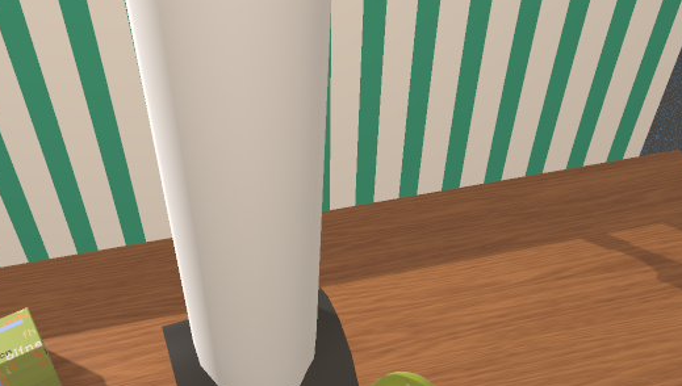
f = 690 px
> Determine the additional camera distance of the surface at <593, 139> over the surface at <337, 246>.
7.5 in.
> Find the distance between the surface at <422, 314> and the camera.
27.1 in.
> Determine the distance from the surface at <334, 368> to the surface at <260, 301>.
4.7 in.
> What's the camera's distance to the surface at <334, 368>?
18.1 in.
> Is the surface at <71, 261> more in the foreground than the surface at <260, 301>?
No.
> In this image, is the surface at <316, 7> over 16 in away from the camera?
No.
